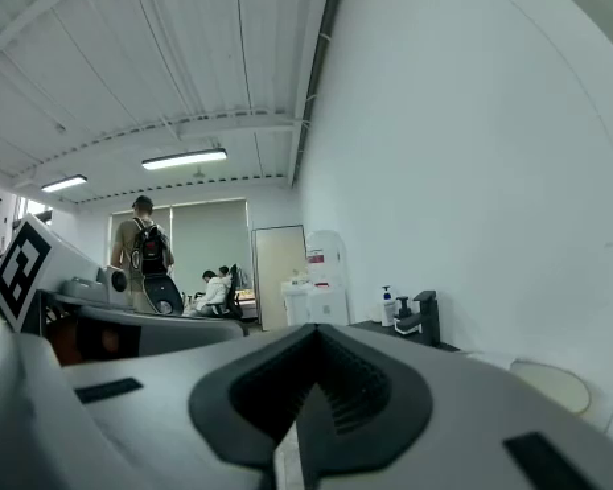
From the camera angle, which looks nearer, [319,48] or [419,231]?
[419,231]

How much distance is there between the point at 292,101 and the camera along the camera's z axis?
6.779 ft

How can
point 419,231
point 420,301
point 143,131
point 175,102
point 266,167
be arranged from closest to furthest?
point 420,301 < point 419,231 < point 175,102 < point 143,131 < point 266,167

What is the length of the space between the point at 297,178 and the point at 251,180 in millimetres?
992

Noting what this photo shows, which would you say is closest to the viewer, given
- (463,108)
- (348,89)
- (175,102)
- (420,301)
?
(463,108)

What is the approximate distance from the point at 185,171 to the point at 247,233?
5.602 feet

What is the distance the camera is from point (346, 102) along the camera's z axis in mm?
1090

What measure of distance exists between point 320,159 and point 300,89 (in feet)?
2.541

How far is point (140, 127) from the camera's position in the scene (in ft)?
6.434

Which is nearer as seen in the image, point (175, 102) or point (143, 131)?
point (175, 102)

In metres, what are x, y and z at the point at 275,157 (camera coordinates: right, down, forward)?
(-0.577, -1.572, 3.359)

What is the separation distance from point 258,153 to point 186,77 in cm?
175.6

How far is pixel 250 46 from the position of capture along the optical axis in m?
1.270

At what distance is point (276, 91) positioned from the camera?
1889mm

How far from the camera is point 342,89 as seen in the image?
3.676 feet

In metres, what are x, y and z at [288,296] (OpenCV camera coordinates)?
(-0.201, 0.583, 2.232)

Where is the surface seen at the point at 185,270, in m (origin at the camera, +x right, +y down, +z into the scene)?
(-2.389, 0.539, 3.645)

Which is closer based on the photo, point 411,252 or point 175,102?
point 411,252

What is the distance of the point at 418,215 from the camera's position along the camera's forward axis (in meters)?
0.634

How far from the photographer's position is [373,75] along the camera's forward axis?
0.726m

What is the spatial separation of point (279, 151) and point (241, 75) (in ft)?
5.253

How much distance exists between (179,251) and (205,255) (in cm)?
57.7

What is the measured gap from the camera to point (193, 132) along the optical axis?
2.108m
